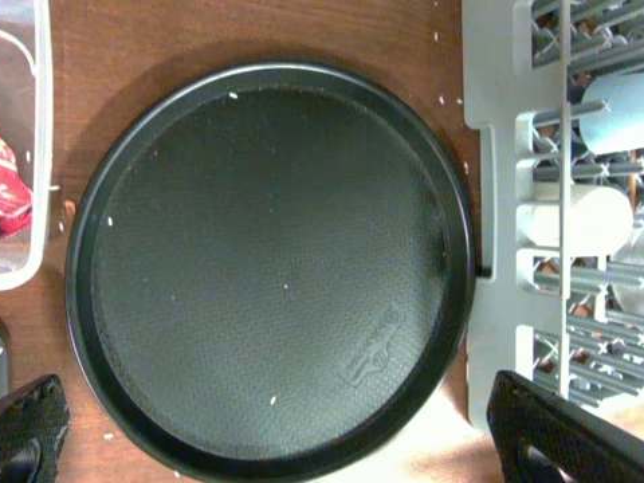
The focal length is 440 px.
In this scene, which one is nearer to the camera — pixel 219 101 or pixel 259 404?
pixel 219 101

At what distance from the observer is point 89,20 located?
0.305m

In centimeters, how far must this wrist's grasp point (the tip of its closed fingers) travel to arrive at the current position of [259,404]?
30.5

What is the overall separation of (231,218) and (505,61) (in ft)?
0.919

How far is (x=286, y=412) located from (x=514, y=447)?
1.067 feet

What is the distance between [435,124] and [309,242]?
174mm

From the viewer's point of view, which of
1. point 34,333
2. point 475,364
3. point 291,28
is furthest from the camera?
point 475,364

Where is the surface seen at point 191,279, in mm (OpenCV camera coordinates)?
(-106, 31, 345)

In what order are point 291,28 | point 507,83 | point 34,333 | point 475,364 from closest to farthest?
point 34,333 → point 291,28 → point 507,83 → point 475,364

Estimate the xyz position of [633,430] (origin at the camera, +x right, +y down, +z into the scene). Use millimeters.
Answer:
(397, 242, 591)

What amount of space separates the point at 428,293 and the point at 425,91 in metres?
0.195

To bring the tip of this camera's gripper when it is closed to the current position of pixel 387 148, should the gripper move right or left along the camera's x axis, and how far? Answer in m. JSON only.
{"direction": "right", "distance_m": 0.069}

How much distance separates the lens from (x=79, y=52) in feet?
0.995

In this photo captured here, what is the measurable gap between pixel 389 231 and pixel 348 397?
16.1 cm

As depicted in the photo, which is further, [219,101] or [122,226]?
[219,101]

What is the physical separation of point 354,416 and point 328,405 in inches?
1.25

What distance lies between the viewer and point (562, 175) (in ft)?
1.199

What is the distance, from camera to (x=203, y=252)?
0.347 m

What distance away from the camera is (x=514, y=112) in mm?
399

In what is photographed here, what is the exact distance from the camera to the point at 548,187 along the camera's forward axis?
0.395m

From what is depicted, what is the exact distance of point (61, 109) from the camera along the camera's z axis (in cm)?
30.0

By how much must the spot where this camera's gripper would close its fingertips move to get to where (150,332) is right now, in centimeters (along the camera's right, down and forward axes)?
(-12.6, 3.8, 24.0)

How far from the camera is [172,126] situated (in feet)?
1.085

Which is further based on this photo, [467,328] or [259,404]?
[467,328]

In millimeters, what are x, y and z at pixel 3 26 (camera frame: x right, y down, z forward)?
(-220, -149, 279)

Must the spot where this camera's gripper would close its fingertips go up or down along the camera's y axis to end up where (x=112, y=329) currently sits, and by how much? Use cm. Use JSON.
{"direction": "down", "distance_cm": 3.4}

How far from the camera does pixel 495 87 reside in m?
0.414
